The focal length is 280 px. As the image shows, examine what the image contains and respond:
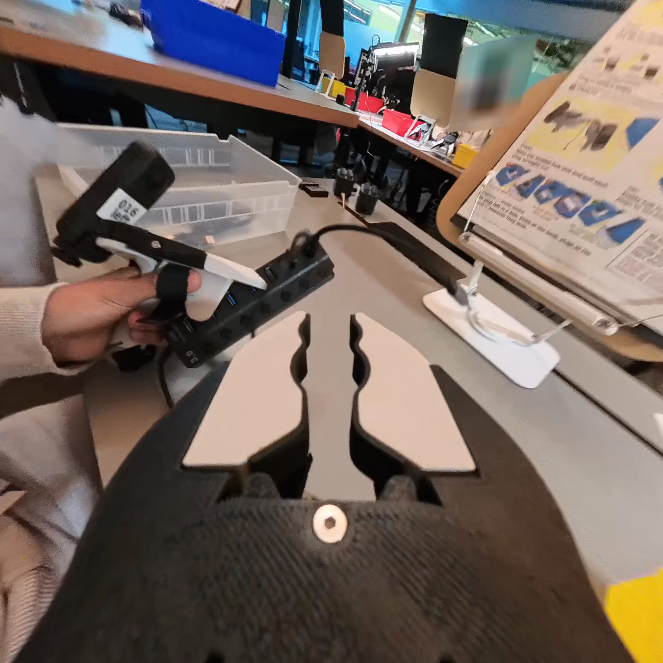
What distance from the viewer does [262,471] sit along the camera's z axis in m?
0.07

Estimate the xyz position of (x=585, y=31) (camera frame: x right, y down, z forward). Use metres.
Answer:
(3.716, -4.387, 4.069)

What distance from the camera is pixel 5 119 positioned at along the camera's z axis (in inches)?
18.61

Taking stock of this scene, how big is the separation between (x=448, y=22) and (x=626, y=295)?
1.93 metres

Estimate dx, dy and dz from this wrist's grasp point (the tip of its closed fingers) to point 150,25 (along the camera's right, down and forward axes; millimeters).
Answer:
(-383, -641, 443)

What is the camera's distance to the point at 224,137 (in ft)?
2.35

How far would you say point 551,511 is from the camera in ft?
0.19

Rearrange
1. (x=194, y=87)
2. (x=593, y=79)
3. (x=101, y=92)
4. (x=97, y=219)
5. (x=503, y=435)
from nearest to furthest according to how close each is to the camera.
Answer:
(x=503, y=435) → (x=97, y=219) → (x=593, y=79) → (x=194, y=87) → (x=101, y=92)

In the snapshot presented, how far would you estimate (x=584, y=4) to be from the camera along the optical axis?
13.121 ft

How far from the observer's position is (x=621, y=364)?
6.511ft

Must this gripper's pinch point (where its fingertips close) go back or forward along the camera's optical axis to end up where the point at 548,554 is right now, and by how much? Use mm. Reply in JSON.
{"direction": "back", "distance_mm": 95}

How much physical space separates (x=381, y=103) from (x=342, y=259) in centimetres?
271.2

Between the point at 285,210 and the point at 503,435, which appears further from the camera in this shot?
the point at 285,210

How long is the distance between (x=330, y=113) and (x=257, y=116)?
0.665 ft

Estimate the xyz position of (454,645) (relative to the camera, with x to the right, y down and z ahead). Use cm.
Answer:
(1.7, 4.3, 3.8)

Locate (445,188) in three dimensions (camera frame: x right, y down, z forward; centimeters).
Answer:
(72.5, -90.6, 176.6)

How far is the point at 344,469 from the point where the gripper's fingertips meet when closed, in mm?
185

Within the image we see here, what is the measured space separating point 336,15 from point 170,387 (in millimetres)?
2910

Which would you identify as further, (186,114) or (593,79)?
(186,114)

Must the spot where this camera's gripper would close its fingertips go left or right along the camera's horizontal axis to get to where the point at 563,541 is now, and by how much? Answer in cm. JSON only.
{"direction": "right", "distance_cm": 4.4}

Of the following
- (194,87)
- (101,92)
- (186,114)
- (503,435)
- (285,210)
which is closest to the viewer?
(503,435)

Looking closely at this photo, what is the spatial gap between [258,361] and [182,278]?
7.01 inches

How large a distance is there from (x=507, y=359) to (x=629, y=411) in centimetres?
20.8

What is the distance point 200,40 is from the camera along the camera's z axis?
615mm

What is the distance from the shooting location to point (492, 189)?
38.8 centimetres

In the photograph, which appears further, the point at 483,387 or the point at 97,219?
the point at 483,387

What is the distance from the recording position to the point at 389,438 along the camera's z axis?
2.78 inches
